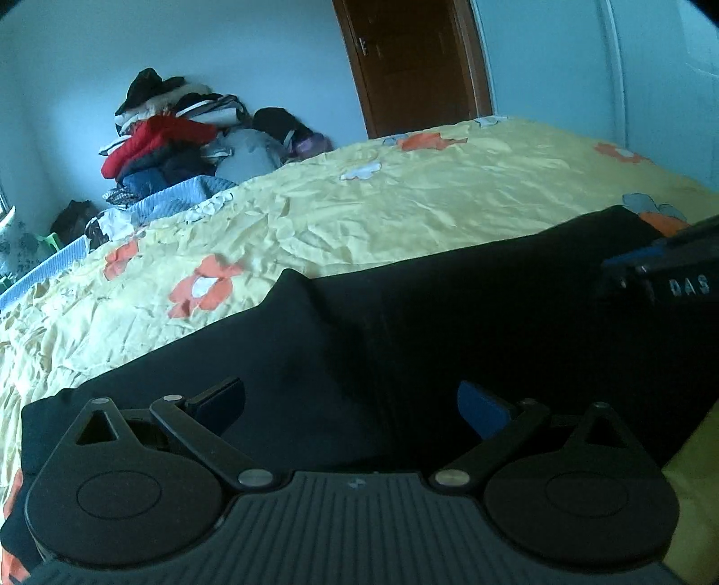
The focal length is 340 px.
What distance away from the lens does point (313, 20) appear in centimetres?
161.4

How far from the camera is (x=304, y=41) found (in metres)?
1.690

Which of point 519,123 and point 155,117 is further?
point 155,117

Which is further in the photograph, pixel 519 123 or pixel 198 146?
pixel 198 146

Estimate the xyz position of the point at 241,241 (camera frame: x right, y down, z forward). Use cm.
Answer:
(-11.9, -6.2, 32.9)

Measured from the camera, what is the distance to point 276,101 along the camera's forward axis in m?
1.892

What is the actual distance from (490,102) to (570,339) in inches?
55.60

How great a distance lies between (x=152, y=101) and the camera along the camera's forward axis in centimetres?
135.8

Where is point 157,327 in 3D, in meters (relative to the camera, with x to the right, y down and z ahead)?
(-0.167, 0.022, 0.246)

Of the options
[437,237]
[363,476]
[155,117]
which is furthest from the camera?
[155,117]

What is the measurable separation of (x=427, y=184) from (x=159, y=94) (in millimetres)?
1944

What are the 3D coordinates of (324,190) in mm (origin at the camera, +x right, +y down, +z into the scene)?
(-39, -138, 395)

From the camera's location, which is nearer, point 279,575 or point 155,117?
point 279,575

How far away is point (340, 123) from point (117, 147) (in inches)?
57.15

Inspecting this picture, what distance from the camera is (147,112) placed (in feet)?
4.489

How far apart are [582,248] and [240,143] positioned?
1.862m

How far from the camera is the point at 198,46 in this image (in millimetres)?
1556

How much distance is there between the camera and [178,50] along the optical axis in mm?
1529

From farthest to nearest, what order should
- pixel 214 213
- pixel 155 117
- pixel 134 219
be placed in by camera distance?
1. pixel 155 117
2. pixel 134 219
3. pixel 214 213

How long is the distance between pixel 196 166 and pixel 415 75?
5.021ft

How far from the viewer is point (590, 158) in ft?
0.987

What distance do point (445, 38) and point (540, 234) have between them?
235.7 centimetres

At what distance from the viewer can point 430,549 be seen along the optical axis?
41 mm
